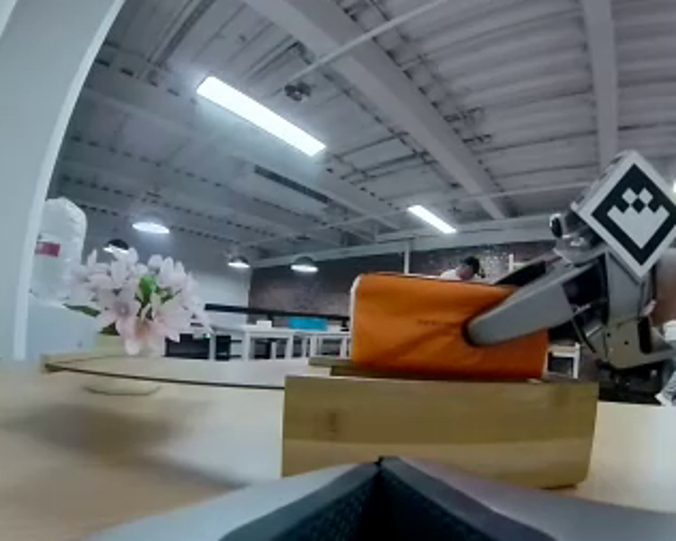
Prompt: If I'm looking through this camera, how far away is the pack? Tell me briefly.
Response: It's about 22 cm away.

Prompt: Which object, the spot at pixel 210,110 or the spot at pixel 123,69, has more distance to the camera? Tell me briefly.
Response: The farther one is the spot at pixel 210,110.

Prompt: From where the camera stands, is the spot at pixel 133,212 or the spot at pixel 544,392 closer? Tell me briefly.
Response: The spot at pixel 544,392 is the nearer one.

